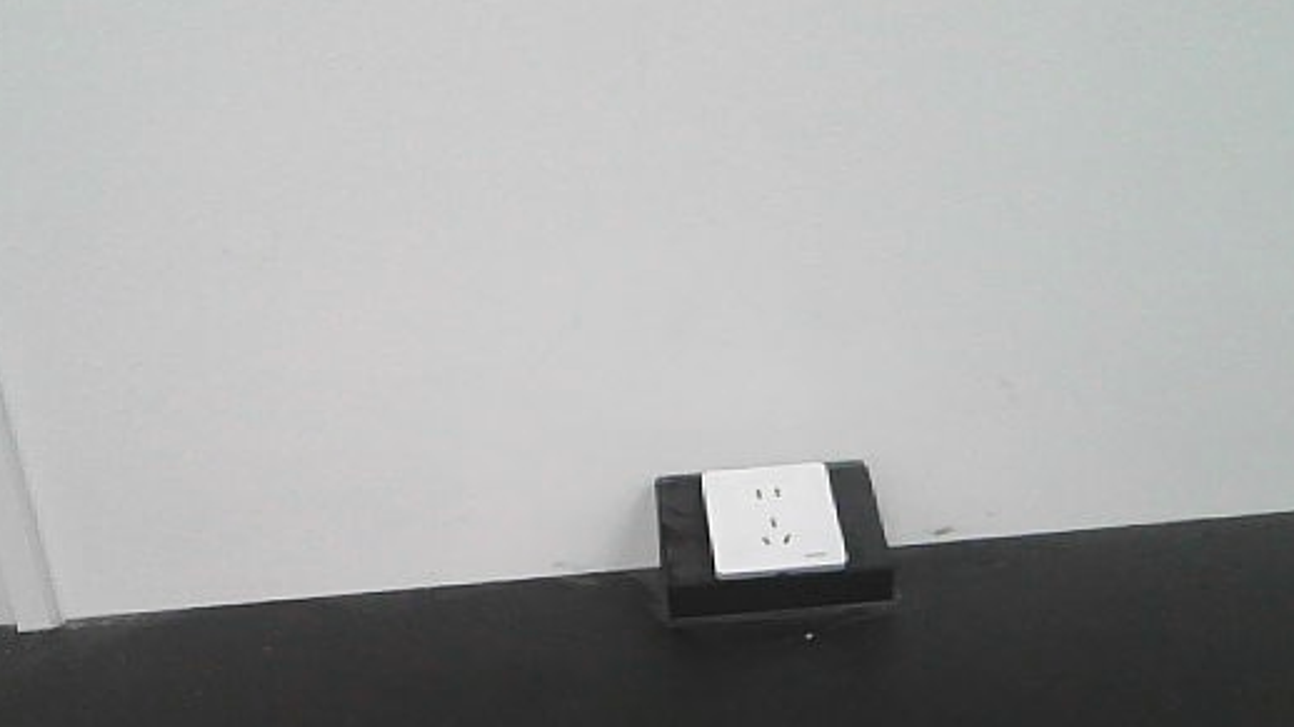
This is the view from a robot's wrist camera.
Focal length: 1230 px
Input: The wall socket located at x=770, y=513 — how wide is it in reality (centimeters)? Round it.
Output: 8 centimeters wide.
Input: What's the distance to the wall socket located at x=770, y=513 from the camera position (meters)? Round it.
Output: The depth is 0.81 meters.
